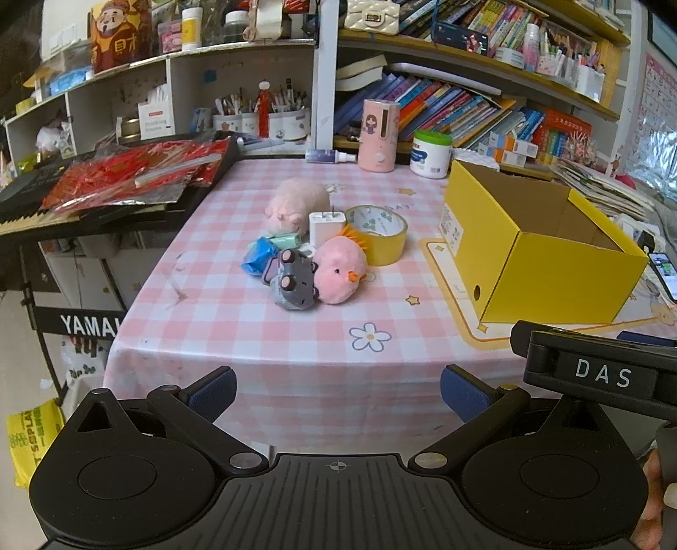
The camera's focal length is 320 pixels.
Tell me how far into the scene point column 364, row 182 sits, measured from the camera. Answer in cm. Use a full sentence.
Looking through the camera, point column 364, row 182 is about 61.7 cm away.
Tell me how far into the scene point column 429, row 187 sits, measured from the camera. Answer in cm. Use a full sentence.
Looking through the camera, point column 429, row 187 is about 63.5 cm away.
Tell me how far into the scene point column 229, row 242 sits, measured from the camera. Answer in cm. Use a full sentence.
Looking through the camera, point column 229, row 242 is about 42.3 cm away.
